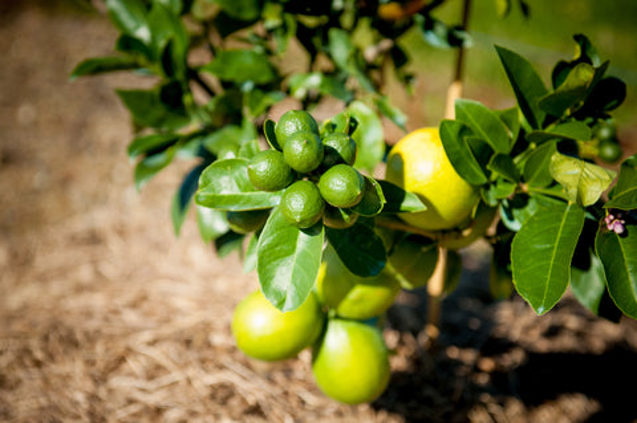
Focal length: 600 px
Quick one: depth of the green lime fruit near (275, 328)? Roughly 47 centimeters
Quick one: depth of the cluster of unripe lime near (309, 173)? Roughly 39 centimeters
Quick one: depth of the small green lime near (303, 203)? Roughly 36 centimeters
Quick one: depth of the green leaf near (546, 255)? Roughly 39 centimeters
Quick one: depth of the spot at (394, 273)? Roughly 50 centimeters
